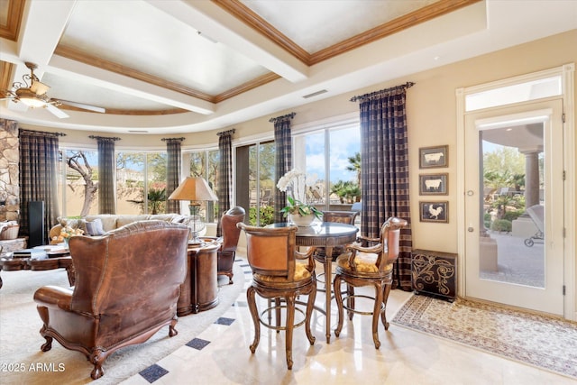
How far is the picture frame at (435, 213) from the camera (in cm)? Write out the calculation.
Edges: (419, 211), (448, 211)
True size ≈ 38.0 cm
Size in the image = 448 − 419 = 29 px
Focal length ≈ 260 px
Distance from the camera = focal length × true size ÷ size in the image = 260 × 38.0 ÷ 29 = 340.7 cm
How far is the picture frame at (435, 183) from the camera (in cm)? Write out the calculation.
Edges: (419, 184), (448, 184)
True size ≈ 38.2 cm
Size in the image = 448 − 419 = 29 px
Distance from the camera = focal length × true size ÷ size in the image = 260 × 38.2 ÷ 29 = 342.5 cm
